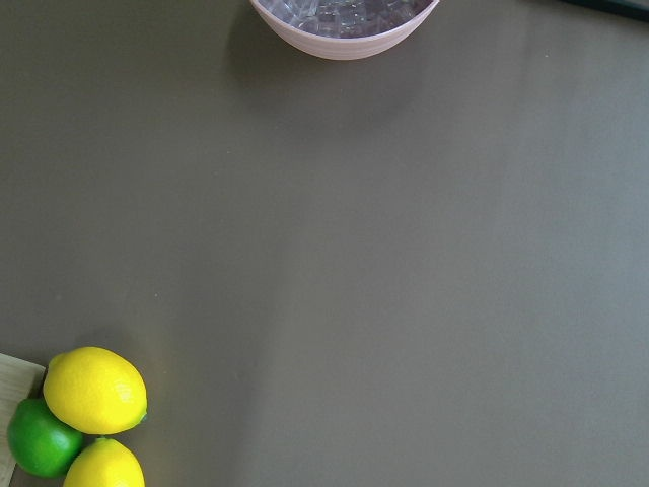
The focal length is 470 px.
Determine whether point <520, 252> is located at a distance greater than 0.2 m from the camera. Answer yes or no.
yes
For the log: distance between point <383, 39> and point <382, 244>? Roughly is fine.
0.18 m
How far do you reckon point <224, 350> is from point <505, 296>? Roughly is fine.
0.27 m
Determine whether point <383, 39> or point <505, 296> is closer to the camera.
point <383, 39>
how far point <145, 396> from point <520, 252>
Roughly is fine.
0.37 m
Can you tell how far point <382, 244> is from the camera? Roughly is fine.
0.45 m
